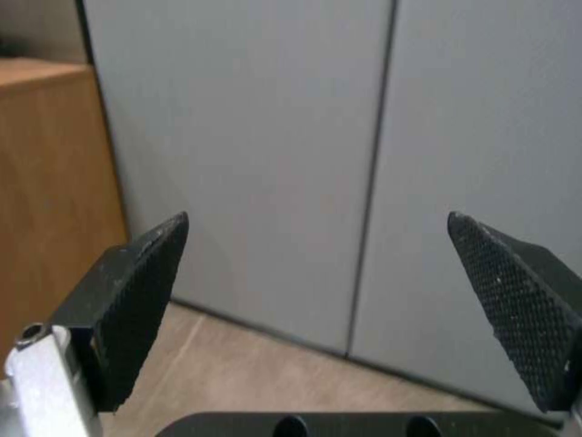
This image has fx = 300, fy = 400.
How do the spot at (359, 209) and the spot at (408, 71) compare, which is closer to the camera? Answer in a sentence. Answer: It looks like the spot at (408, 71) is nearer.
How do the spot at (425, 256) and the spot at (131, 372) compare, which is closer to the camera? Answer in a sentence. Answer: It looks like the spot at (131, 372) is nearer.
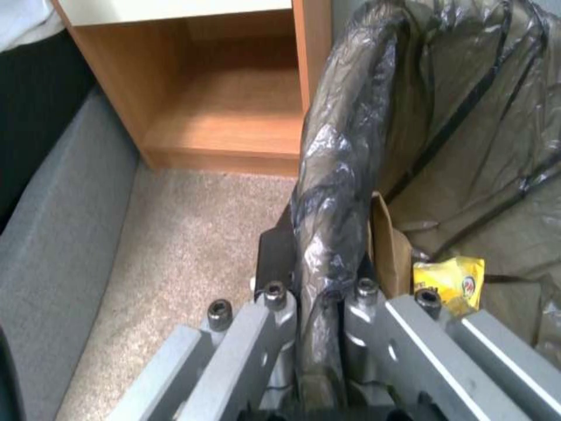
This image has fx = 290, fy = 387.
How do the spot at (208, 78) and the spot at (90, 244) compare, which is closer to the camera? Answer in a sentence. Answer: It looks like the spot at (90, 244) is nearer.
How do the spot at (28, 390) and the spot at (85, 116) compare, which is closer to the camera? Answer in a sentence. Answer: It looks like the spot at (28, 390) is nearer.
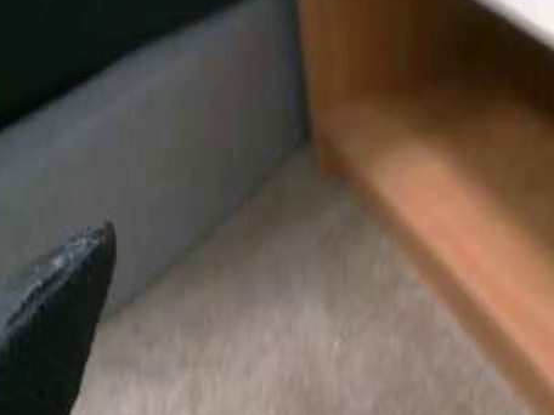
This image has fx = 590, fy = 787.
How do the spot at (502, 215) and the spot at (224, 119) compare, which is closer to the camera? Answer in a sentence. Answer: It looks like the spot at (502, 215) is nearer.
